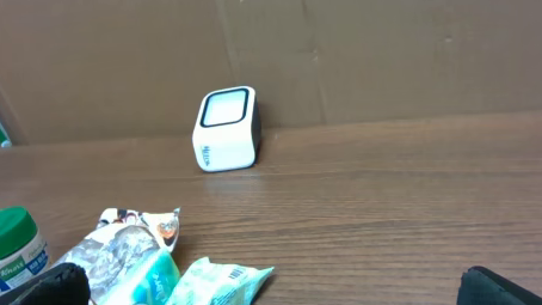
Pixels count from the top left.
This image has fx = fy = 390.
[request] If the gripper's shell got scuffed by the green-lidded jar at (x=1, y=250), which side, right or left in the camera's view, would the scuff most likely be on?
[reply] Left.
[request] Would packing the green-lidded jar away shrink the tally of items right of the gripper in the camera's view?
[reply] No.
